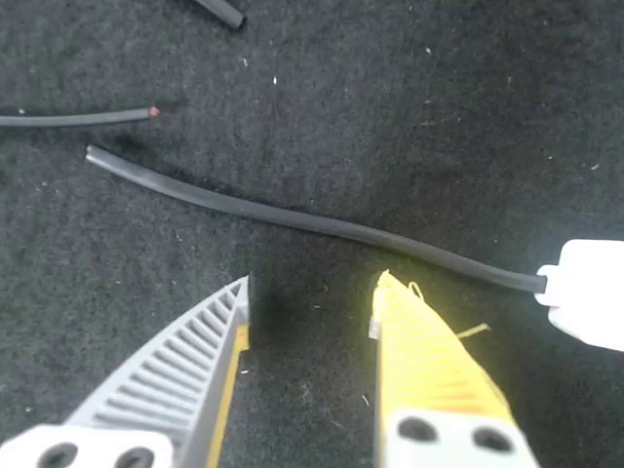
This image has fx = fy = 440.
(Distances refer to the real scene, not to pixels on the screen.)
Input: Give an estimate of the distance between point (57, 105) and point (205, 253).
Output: 5.7 cm
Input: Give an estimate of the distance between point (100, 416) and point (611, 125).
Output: 15.6 cm
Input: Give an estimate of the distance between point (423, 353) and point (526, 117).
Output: 8.2 cm
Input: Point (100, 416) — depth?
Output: 7.7 cm
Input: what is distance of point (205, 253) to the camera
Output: 13.0 cm
